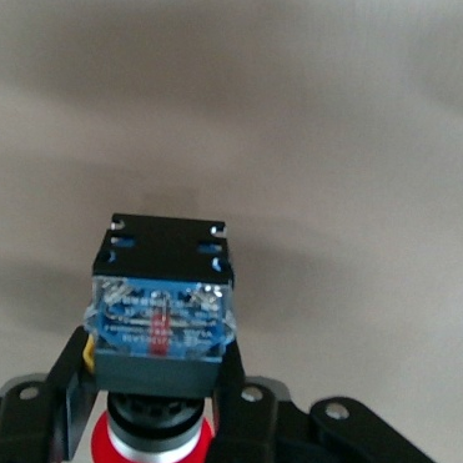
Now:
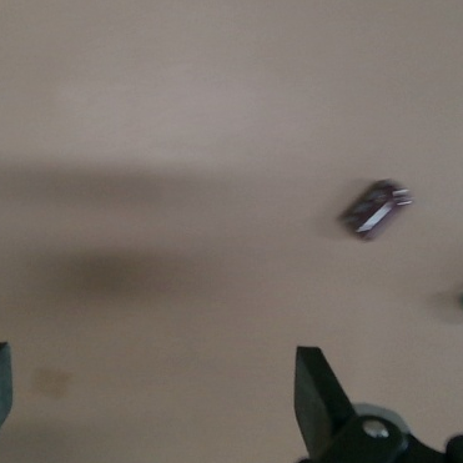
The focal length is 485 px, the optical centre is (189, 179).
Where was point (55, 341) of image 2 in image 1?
out of view
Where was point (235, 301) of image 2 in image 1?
[142, 197]
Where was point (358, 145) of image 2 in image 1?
out of view
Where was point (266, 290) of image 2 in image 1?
[230, 192]
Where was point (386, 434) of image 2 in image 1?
on the gripper
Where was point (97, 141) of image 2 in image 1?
out of view
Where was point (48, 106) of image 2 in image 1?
out of view
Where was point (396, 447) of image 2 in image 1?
on the gripper
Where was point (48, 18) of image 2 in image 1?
out of view
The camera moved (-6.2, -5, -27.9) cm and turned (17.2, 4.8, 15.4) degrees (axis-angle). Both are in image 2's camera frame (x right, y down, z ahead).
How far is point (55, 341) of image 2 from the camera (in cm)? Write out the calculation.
Same point in image 1: out of view, so can't triangulate
Depth ≈ 42.1 cm
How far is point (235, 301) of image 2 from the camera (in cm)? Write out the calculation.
Same point in image 1: (142, 197)
Lens distortion: small
Without the rotation = (142, 197) rotated by (-17.2, -4.8, -15.4) degrees = (124, 367)
Shift in x = 124 - 235 = -111 px
Pixels from centre = 124 - 189 = -65 px
Depth = (focal length * move right - pixels from centre * move ahead) / shift = (485 * (-6.2) - (-65) * (-27.9)) / (-111) = (-3007 - 1813.5) / (-111) = -4820.5 / (-111) = 43.4 cm
